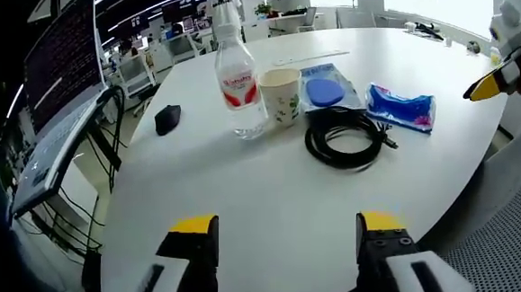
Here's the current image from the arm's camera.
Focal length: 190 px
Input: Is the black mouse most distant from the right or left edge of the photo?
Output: right
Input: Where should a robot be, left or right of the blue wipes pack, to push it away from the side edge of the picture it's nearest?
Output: right
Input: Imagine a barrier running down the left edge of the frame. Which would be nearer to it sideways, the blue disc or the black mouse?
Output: the black mouse
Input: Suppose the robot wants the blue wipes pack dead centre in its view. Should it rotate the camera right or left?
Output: right
